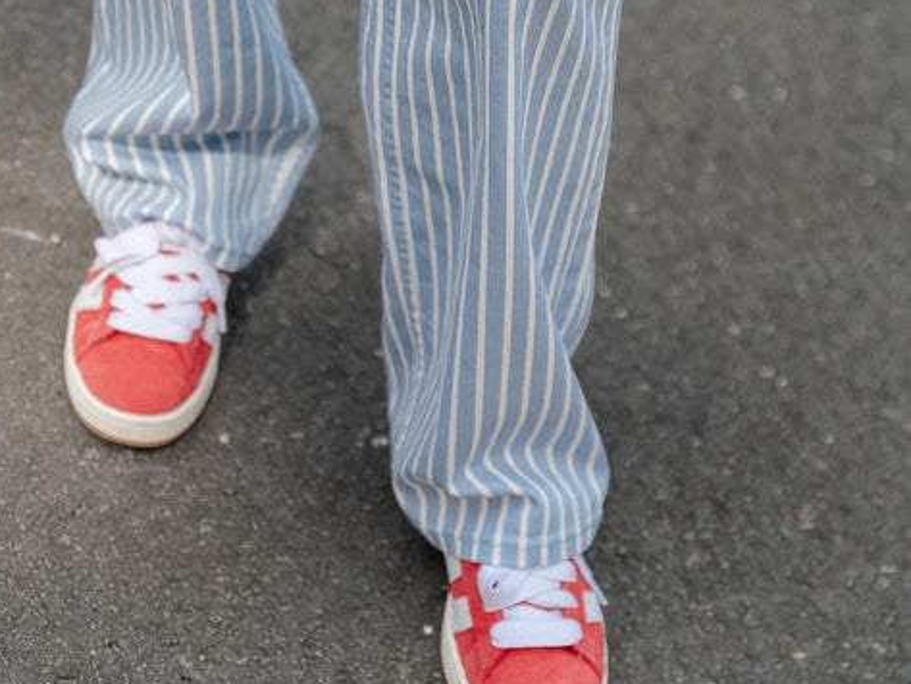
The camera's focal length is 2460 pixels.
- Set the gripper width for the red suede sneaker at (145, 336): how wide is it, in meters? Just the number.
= 0.10
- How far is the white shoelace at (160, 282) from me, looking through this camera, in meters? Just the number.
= 1.62
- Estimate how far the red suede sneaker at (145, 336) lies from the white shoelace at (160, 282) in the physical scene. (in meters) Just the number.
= 0.04
